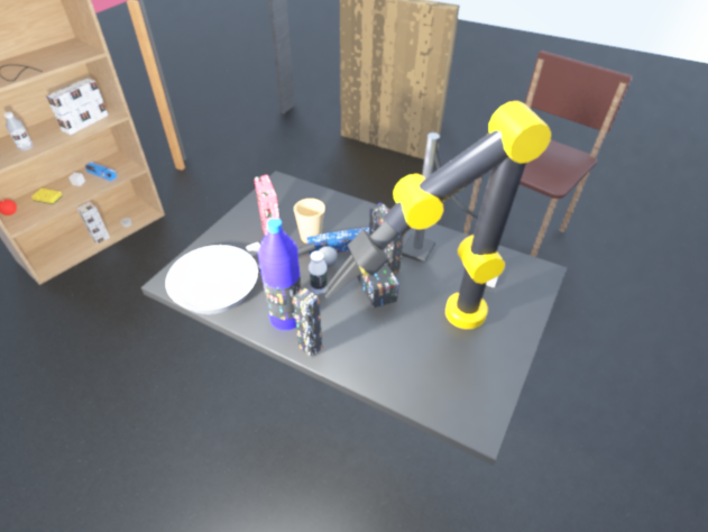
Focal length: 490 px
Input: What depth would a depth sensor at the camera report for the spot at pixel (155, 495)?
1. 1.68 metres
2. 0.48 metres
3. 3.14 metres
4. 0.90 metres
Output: 1
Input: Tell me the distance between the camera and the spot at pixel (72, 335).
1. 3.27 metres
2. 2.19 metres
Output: 2
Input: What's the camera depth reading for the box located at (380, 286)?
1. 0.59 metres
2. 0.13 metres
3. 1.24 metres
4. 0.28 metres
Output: 3
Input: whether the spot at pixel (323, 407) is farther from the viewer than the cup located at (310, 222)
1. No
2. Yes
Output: 2
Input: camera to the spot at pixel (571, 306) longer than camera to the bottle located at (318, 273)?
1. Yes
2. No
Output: 1
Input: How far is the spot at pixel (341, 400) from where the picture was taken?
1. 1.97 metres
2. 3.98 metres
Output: 1
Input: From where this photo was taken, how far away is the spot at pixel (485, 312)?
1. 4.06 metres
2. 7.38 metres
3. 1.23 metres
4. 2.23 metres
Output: 3
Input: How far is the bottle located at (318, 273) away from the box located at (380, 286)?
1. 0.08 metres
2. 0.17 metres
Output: 2
